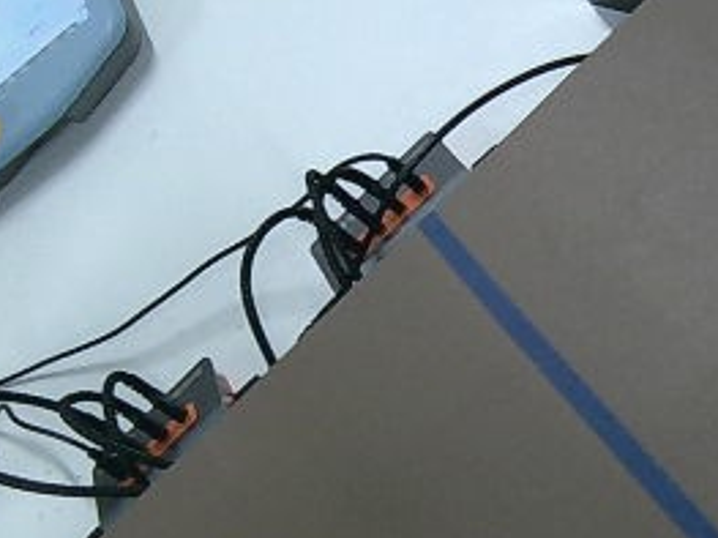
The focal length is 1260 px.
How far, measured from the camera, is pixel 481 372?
0.502 meters

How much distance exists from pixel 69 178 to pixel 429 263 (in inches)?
14.84

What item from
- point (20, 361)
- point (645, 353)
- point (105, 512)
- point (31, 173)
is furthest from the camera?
point (31, 173)

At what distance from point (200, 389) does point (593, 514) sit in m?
0.287

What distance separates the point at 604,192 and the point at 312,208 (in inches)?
7.54

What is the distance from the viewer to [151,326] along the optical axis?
0.753 meters

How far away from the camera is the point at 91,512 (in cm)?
72.3

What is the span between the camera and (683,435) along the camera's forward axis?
1.467 ft

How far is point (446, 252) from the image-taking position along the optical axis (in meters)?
0.533

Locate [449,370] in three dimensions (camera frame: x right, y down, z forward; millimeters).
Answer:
(36, 41, 510)

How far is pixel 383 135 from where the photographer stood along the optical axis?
0.717 meters

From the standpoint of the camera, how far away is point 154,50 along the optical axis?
0.850 metres

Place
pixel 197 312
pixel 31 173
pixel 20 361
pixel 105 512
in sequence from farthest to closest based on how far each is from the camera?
pixel 31 173 > pixel 20 361 > pixel 197 312 > pixel 105 512

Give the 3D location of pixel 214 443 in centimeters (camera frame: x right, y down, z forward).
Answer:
(-6.3, 7.7, 55.6)

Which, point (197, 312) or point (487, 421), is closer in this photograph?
point (487, 421)

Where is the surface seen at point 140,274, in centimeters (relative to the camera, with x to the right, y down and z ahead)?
(-12.8, 0.4, 77.3)

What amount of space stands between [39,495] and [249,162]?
22.9 cm

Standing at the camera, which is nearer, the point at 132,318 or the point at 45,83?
the point at 132,318

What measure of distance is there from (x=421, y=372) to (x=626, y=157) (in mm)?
121

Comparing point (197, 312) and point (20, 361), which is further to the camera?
point (20, 361)

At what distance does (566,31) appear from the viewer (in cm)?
68.1

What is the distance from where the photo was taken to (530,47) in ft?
2.259

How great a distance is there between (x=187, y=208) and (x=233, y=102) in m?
0.072
